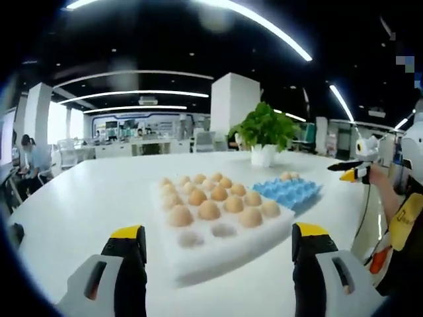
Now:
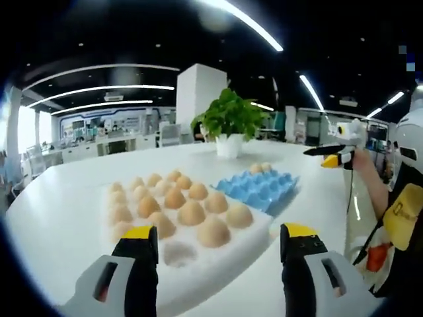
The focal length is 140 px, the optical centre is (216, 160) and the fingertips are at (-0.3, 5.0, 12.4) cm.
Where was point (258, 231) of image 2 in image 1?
[283, 221]
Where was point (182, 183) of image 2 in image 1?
[224, 183]
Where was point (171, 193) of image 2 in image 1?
[216, 189]
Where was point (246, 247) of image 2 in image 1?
[274, 231]
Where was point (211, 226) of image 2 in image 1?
[250, 213]
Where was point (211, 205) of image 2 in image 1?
[248, 200]
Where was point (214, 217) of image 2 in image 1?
[251, 208]
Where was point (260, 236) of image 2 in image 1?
[284, 225]
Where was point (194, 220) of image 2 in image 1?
[236, 209]
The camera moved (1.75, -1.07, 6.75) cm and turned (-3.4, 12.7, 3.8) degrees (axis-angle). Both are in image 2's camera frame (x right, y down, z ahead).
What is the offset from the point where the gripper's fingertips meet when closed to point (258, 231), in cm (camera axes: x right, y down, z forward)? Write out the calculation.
Match in image 1: (283, 221)
Lens distortion: large, but it mostly cancels out here
With the camera's turn undone = (283, 221) rotated by (3.4, -12.7, -3.8) degrees = (250, 204)
Parallax in y = 204 − 231 = -27 px
Pixels from centre = 204 − 160 = 44 px
Depth = (focal length × move down − pixels from centre × move ahead) / parallax = (140 × (-1.07) − 44 × 6.75) / (-27) = (-149.8 − 297) / (-27) = -446.8 / (-27) = 16.5 cm
Right of the camera ≈ 5.6 cm
Down from the camera ≈ 9.4 cm
From the fingertips = (right, down, depth) − fingertips = (5.6, 9.4, 16.5) − (-0.3, 5.0, 12.4) = (5.9, 4.4, 4.1) cm
Would closing now pinch that exact spot? no
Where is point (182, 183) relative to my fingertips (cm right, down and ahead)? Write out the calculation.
Match in image 1: (224, 183)
Lens distortion: too large to triangulate
Depth ≈ 29.5 cm
Right of the camera ≈ -7.4 cm
Down from the camera ≈ 5.0 cm
From the fingertips = (right, down, depth) − fingertips = (-7.4, 5.0, 29.5) − (-0.3, 5.0, 12.4) = (-7.1, 0.0, 17.1) cm
Would closing now pinch that exact spot? no
